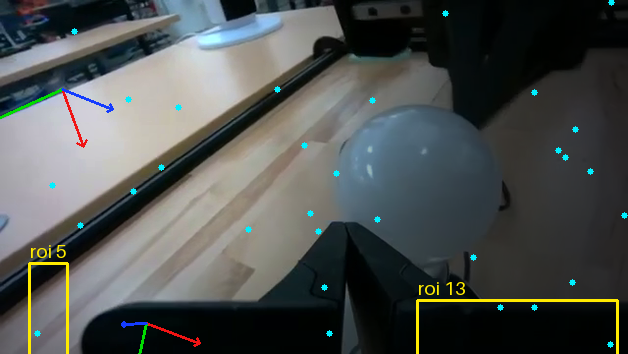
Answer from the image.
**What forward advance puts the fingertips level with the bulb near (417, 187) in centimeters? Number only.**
0.7

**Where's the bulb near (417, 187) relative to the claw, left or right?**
right

